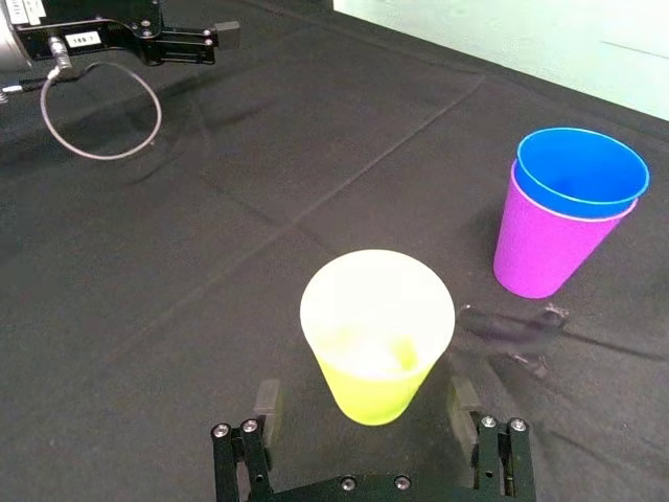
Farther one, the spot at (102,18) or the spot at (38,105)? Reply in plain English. My answer is the spot at (38,105).
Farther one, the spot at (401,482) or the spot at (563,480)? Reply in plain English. My answer is the spot at (563,480).
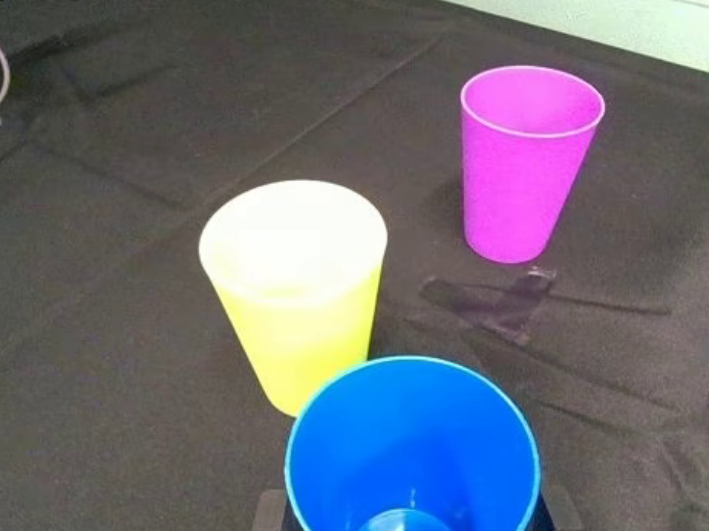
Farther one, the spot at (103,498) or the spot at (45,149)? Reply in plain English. My answer is the spot at (45,149).
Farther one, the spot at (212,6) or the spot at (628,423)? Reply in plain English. My answer is the spot at (212,6).
